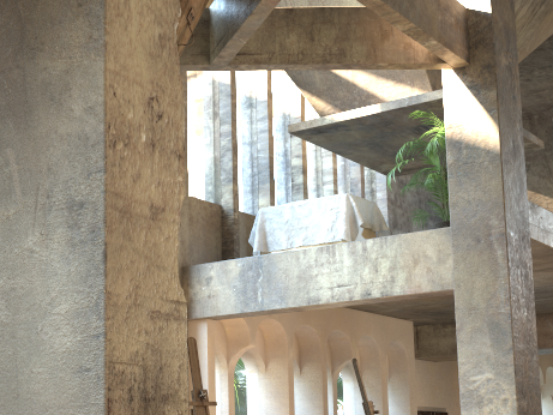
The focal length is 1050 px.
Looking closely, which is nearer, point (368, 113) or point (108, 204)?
point (108, 204)

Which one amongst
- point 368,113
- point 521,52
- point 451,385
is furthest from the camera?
point 451,385

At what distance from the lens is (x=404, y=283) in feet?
39.7

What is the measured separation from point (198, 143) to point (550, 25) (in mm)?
17423

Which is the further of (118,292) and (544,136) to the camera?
(544,136)

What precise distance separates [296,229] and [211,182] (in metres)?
39.2

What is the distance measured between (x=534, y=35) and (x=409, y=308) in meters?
4.95

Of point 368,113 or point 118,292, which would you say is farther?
point 368,113

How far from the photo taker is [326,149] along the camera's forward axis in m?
16.3

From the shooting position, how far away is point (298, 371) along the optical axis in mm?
16175

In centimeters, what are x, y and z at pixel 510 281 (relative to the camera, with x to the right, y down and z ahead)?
(241, 77, 1106)

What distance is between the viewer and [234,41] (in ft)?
35.5

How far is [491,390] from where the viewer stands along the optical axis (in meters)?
10.9

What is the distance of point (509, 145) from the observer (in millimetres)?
11585

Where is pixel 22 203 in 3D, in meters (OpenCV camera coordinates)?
(-1.29, -0.02, 5.29)

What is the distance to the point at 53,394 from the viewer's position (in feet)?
16.2

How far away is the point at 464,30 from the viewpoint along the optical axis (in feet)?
38.5

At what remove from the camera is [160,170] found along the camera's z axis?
5.37 m

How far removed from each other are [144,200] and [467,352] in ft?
21.9

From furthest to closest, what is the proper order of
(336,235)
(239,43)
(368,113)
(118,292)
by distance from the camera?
(368,113), (336,235), (239,43), (118,292)

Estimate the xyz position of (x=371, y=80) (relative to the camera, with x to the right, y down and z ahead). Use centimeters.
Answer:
(132, -177, 1516)

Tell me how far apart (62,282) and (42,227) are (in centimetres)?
33

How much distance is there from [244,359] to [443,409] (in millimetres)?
32167
